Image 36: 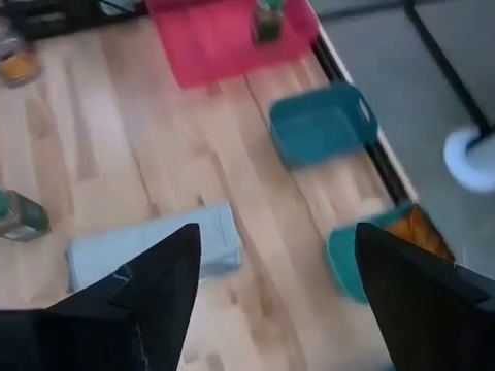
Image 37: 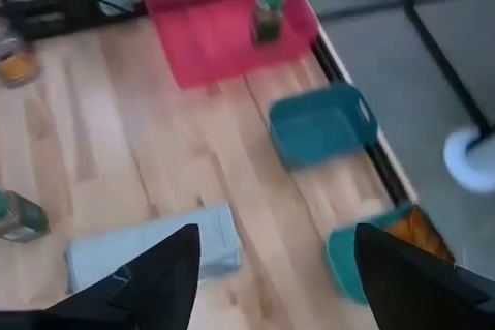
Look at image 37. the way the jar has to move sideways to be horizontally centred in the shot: right.
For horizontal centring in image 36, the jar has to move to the right.
